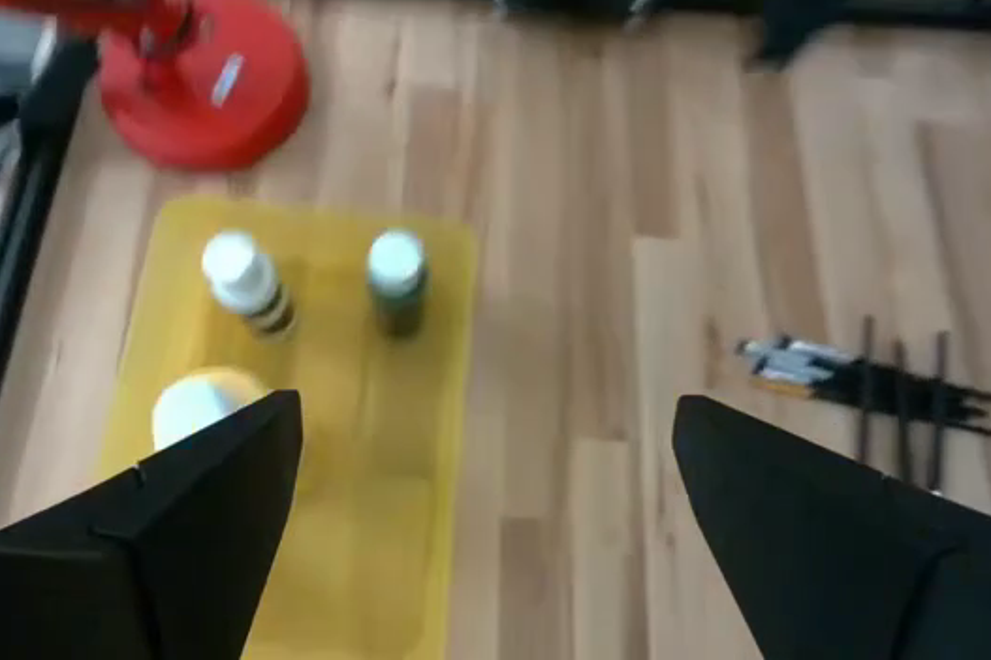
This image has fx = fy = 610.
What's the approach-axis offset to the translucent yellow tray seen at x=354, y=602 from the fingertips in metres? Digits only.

0.179

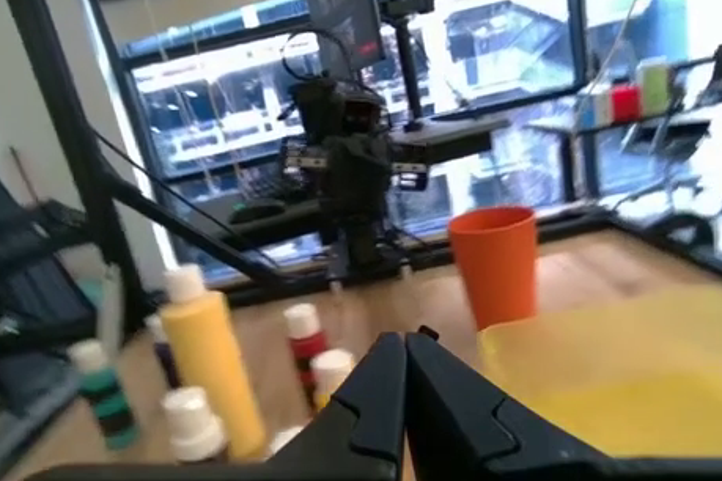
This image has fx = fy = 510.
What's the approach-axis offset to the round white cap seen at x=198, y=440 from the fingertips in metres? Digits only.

0.169

